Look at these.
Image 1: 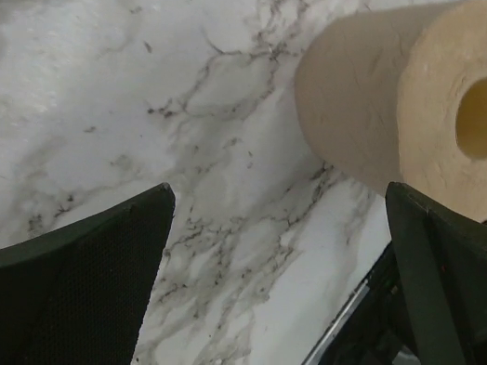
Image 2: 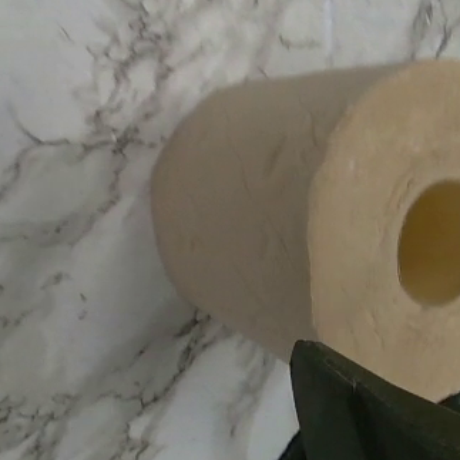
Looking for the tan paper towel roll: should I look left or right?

Right.

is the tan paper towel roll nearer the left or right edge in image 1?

Right.

